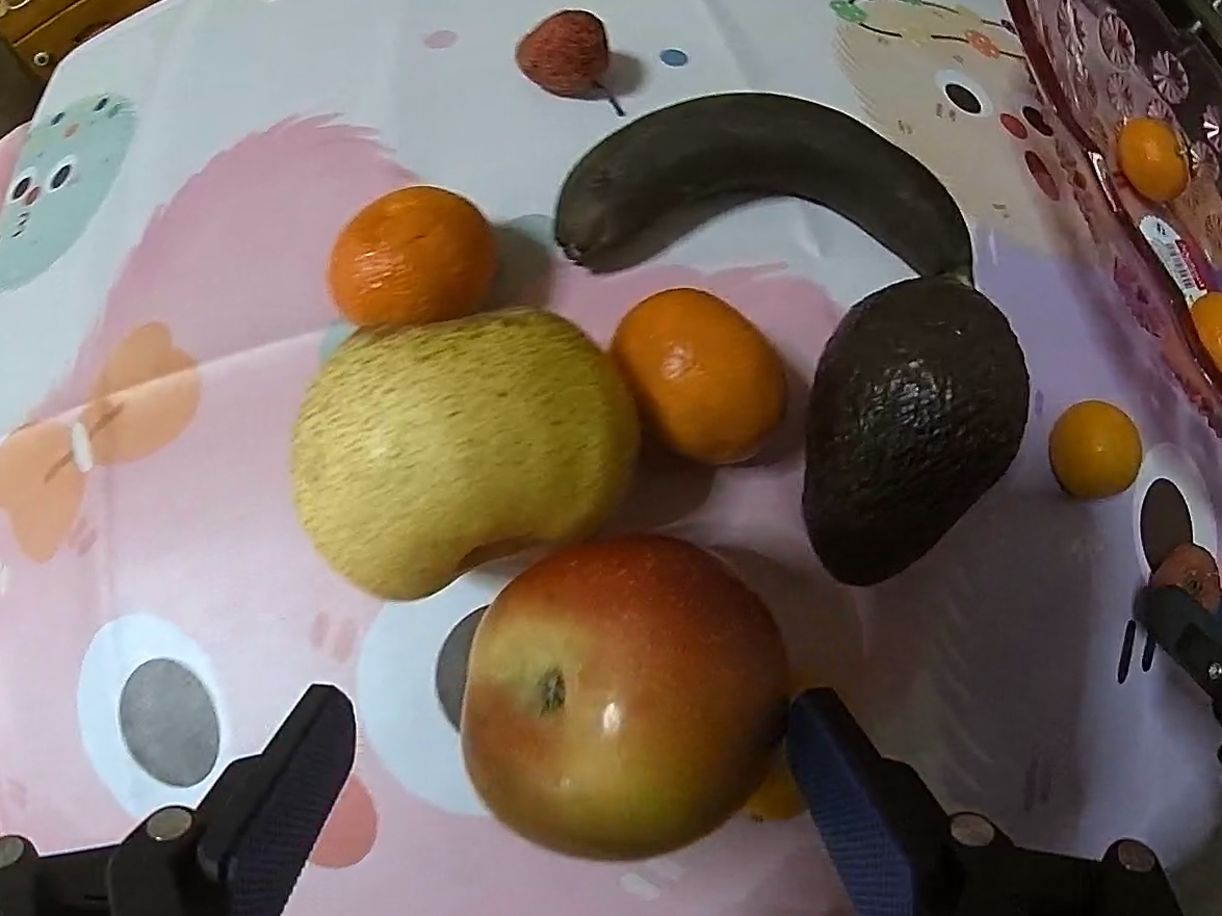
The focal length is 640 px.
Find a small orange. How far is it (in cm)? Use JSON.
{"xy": [772, 800], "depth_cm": 13.3}
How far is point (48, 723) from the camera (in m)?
0.166
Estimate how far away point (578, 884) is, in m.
0.156
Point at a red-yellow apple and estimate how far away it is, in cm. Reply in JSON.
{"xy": [621, 698], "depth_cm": 10.0}
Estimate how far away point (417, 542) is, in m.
0.112
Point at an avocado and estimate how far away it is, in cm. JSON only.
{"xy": [911, 423], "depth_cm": 12.1}
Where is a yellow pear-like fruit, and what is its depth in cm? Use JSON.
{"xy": [460, 445], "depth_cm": 10.5}
